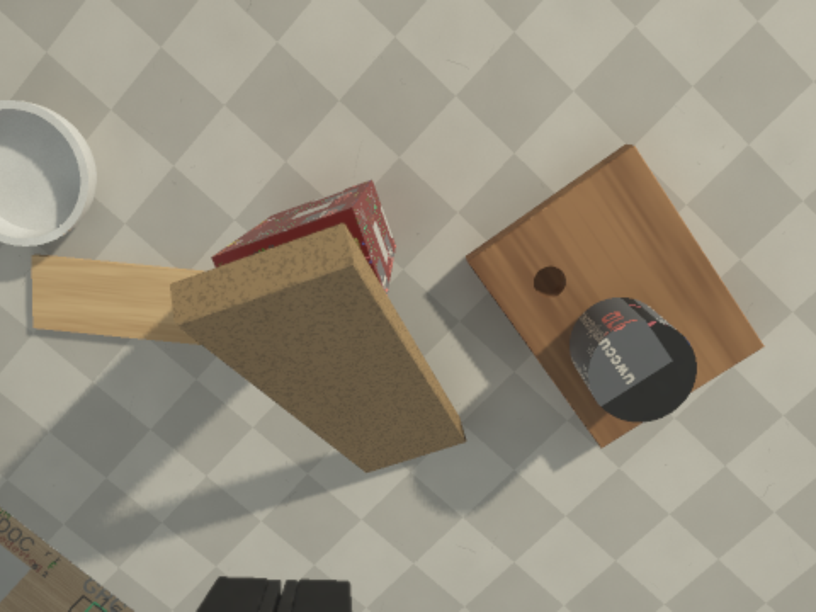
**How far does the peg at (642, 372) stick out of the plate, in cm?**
Roughly 4 centimetres

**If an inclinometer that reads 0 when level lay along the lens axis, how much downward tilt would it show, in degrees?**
Roughly 76 degrees

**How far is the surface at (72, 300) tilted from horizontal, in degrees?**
Roughly 0 degrees

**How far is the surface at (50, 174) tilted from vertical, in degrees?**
Roughly 90 degrees

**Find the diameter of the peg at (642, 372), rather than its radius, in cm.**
Roughly 4 centimetres

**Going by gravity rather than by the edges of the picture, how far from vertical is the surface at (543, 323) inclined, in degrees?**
Roughly 90 degrees

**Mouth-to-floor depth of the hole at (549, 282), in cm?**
Roughly 1 centimetre

